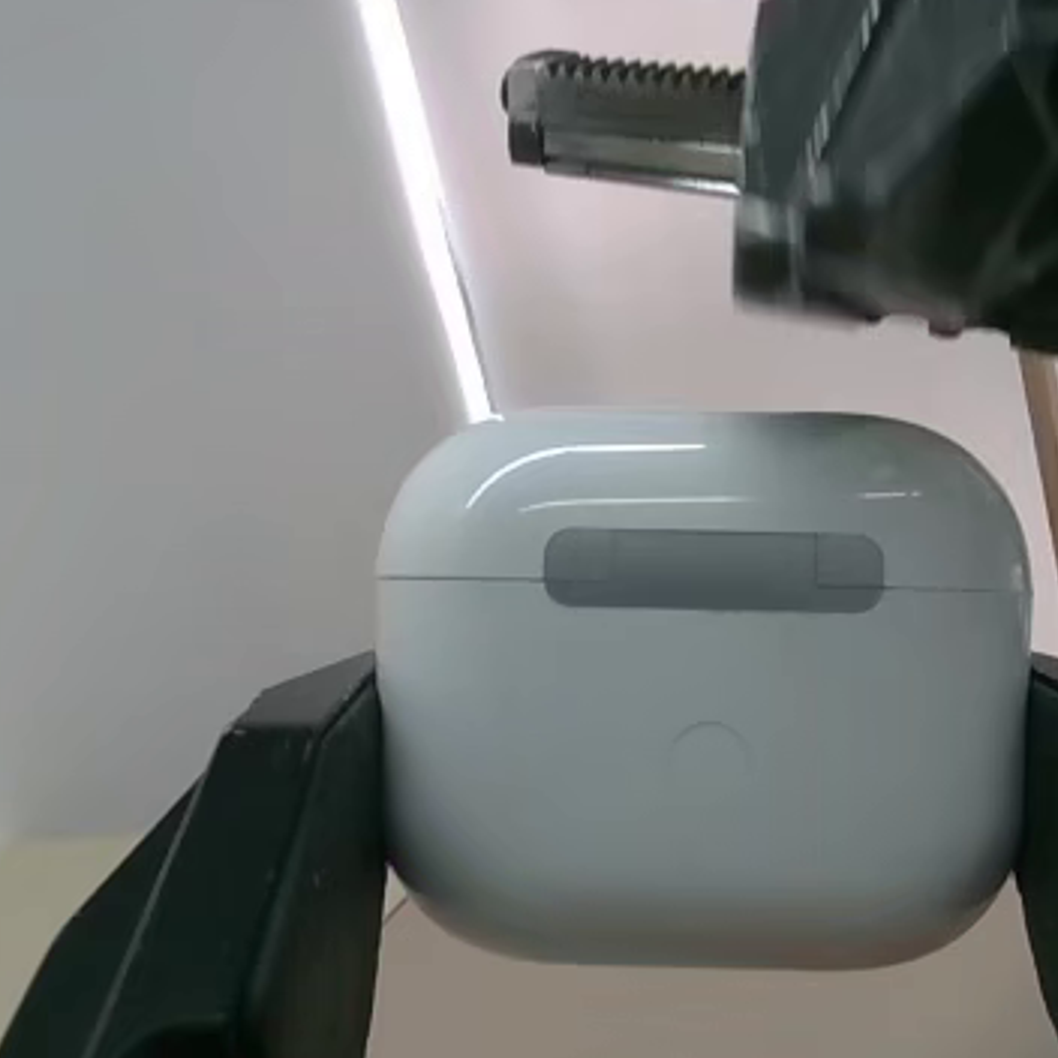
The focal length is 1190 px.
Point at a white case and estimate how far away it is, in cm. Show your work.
Position in the image: (707, 656)
Endpoints: (381, 685), (1024, 693)
Apparent size = √((1024 − 381)² + (693 − 685)²) = 643 px
Physical size ≈ 4.8 cm
Distance = focal length × physical size / apparent size = 1190 × 4.8 / 643 = 8.9 cm
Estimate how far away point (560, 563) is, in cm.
8.7
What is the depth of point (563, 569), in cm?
8.7
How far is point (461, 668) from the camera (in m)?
0.09
